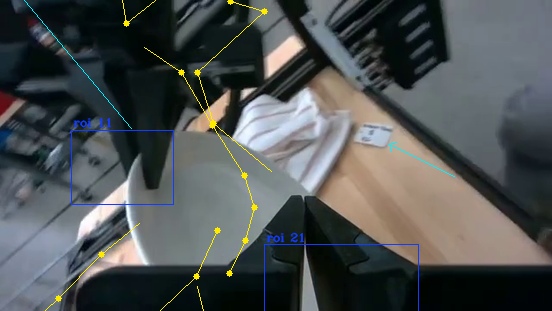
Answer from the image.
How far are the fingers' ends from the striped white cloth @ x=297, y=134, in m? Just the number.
0.314
